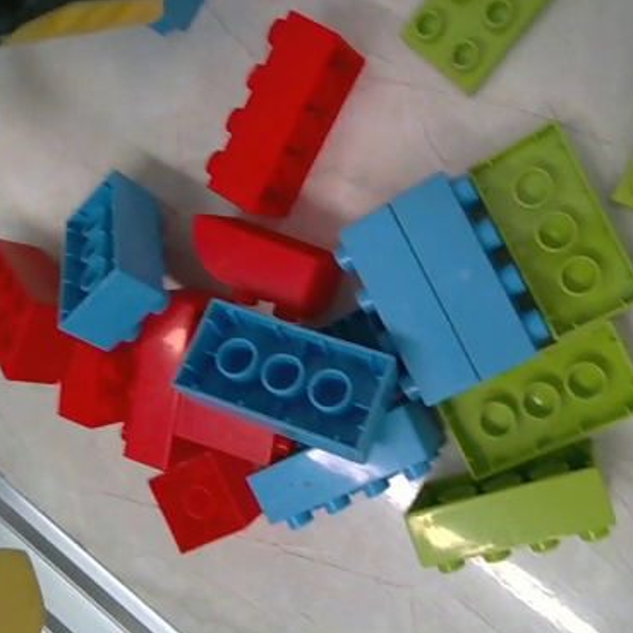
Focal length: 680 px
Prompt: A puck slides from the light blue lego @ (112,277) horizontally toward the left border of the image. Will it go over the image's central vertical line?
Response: No.

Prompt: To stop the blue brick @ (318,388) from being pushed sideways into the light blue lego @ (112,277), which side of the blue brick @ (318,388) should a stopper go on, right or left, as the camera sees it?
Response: Left.

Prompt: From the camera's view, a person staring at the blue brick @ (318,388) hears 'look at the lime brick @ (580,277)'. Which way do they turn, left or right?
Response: Right.

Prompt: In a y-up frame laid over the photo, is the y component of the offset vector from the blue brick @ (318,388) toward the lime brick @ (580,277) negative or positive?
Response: Positive.

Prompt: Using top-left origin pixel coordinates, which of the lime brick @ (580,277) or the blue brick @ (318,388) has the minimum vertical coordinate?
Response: The lime brick.

